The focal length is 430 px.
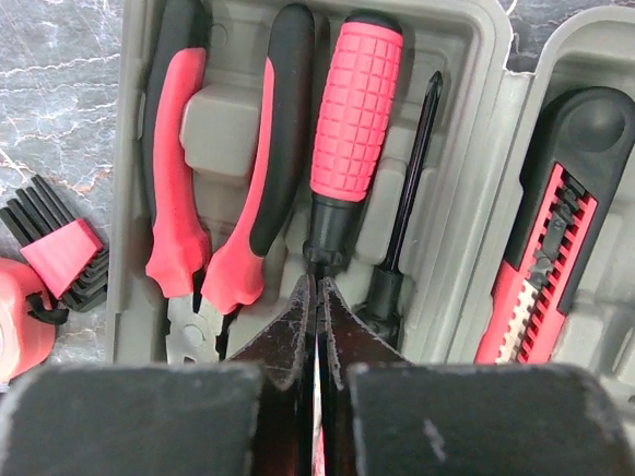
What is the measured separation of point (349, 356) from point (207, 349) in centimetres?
10.1

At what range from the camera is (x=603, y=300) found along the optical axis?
138mm

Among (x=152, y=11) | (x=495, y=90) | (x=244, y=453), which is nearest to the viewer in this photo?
(x=244, y=453)

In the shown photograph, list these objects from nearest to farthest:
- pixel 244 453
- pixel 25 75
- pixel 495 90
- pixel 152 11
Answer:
1. pixel 244 453
2. pixel 495 90
3. pixel 152 11
4. pixel 25 75

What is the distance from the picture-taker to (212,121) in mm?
146

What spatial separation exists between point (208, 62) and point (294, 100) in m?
0.042

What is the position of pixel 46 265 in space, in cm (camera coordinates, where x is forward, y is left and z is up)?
(19.4, 12.3, -1.3)

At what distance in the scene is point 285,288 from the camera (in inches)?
6.36

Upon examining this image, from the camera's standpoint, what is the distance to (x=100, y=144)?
0.597 feet

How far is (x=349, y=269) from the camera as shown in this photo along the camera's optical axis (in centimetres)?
15.2

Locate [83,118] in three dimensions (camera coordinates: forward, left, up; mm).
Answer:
(181, 99, 51)

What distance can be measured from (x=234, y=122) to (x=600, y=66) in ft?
0.369

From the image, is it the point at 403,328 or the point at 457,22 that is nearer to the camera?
the point at 457,22

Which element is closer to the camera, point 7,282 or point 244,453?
point 244,453

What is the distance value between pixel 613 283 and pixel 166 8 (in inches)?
6.75

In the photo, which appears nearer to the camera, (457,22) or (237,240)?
(457,22)

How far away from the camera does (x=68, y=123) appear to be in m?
0.183

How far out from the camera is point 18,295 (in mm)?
186

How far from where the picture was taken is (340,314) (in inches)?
4.20

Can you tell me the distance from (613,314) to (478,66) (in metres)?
0.092

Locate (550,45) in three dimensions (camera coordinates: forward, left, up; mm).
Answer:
(115, -63, 53)

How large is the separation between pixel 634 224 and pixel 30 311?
23.8cm

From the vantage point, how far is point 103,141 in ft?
0.594
